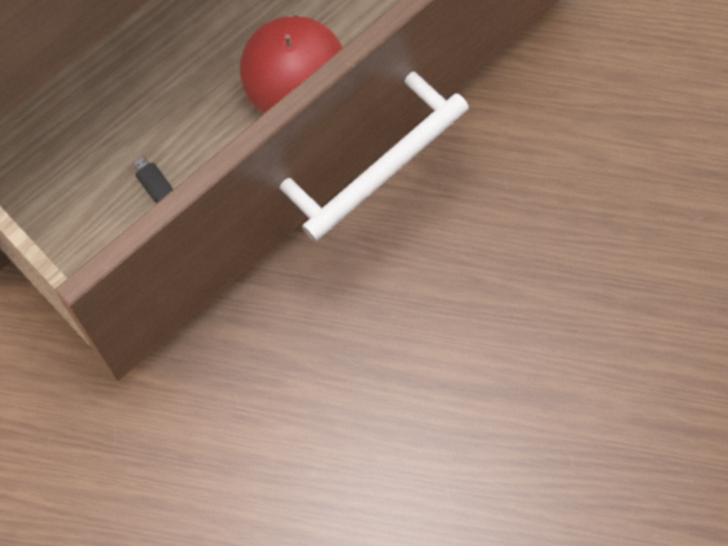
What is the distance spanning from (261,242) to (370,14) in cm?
16.3

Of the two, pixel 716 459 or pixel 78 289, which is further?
pixel 716 459

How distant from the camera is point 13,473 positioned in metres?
0.92

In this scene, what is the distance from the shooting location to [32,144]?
97.2 centimetres

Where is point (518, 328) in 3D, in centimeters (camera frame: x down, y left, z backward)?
(3.1, -8.6, -93.3)

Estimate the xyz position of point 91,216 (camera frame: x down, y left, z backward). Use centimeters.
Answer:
(-3.2, 15.4, -95.3)

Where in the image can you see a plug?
[152, 179]

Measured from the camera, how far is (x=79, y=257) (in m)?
0.94

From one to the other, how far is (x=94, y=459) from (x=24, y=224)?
14.1 cm

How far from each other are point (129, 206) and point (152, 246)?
135 mm

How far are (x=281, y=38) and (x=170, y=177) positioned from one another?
0.10 m

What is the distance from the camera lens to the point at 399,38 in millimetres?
859

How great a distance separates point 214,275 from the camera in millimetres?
909

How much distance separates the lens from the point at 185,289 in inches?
35.20

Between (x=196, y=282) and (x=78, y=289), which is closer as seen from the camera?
(x=78, y=289)

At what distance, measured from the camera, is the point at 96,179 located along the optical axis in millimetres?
961

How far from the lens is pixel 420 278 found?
0.95 m
